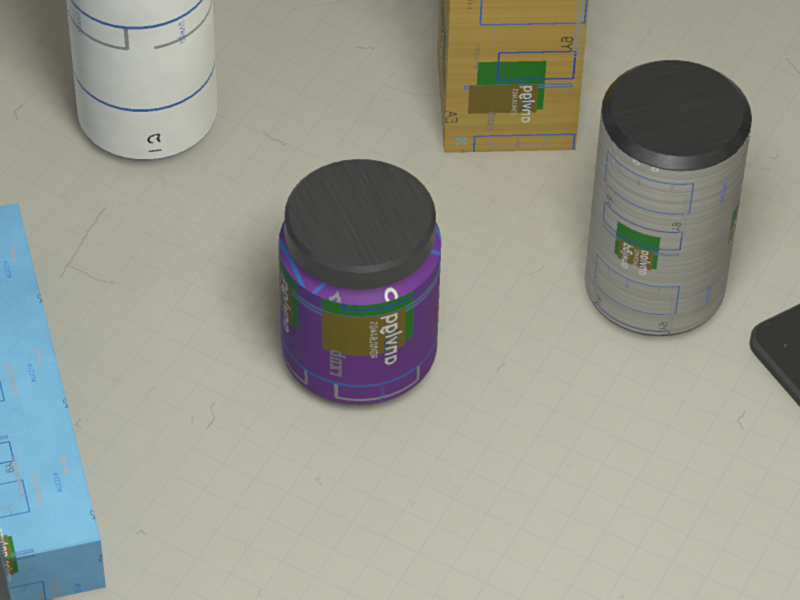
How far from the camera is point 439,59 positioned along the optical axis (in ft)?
4.78

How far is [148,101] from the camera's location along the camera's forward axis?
139.0 centimetres

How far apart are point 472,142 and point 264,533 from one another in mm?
245

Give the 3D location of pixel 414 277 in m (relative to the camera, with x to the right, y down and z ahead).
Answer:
(0.006, -0.010, 1.281)

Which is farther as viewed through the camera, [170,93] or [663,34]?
[663,34]

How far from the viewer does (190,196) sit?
1.42m

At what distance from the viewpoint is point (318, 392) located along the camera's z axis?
1.33 m

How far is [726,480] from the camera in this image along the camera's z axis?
1312 millimetres

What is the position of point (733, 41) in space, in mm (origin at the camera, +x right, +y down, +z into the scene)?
(168, -130, 1487)

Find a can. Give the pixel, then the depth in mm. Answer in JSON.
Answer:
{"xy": [666, 196], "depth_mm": 1285}

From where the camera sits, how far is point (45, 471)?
126.4cm

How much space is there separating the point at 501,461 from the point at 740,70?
0.898 feet

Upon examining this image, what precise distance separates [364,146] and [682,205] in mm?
207

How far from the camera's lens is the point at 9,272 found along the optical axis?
1.33m

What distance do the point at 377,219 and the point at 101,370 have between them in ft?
0.52

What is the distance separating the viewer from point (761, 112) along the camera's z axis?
145.6 cm

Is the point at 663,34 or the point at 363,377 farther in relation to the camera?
the point at 663,34
